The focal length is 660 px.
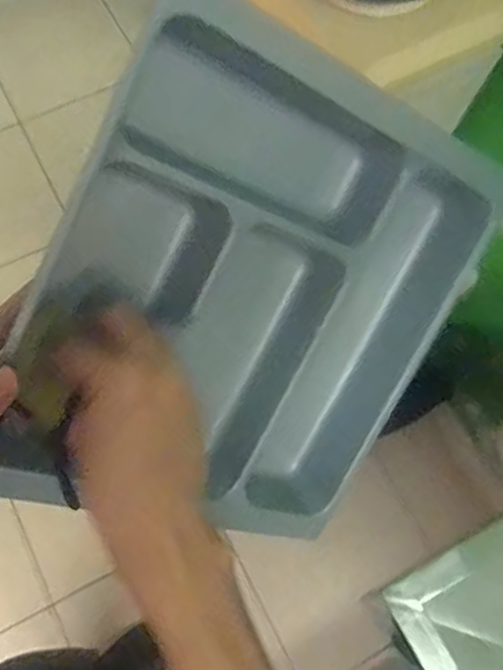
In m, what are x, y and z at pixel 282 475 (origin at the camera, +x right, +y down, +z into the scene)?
(0.026, 0.121, 0.581)

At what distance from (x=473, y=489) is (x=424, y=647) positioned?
2.752 ft

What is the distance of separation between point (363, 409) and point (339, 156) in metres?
0.214

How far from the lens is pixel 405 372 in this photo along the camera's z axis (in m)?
0.550

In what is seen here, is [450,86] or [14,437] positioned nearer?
[14,437]

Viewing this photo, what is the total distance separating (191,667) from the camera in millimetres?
330

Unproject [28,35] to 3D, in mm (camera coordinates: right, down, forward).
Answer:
(-718, -966, 2033)

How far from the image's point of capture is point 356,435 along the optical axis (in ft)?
1.862

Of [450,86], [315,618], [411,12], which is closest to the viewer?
[411,12]

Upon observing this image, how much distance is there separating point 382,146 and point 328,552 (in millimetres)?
1212

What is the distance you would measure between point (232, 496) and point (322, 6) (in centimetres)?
65.9

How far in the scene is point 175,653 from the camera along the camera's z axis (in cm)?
33.2

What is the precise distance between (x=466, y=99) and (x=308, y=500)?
67.4 cm

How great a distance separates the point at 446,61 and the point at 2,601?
4.611 feet

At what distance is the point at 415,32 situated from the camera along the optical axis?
31.91 inches

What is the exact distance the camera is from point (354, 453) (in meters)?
0.564

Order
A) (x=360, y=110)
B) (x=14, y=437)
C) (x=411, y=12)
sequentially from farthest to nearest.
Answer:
(x=411, y=12) > (x=360, y=110) > (x=14, y=437)

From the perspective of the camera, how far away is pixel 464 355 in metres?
1.222

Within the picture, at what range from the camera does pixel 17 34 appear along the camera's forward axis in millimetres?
2022

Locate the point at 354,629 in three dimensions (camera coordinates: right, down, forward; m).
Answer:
(0.211, 0.614, 1.426)

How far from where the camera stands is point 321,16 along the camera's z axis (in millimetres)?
862

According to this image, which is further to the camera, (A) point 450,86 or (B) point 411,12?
(A) point 450,86

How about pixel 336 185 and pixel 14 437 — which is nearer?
pixel 14 437
